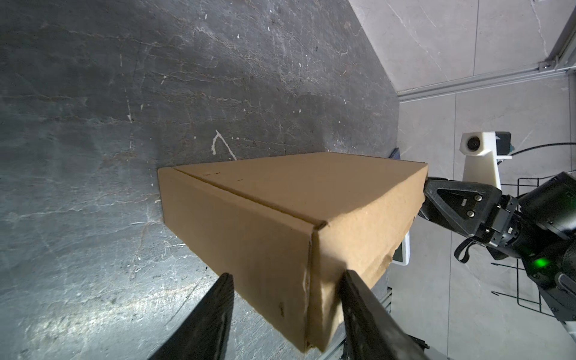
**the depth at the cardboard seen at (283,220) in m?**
0.082

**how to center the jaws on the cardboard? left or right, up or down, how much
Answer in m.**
left by 0.001; up by 0.034

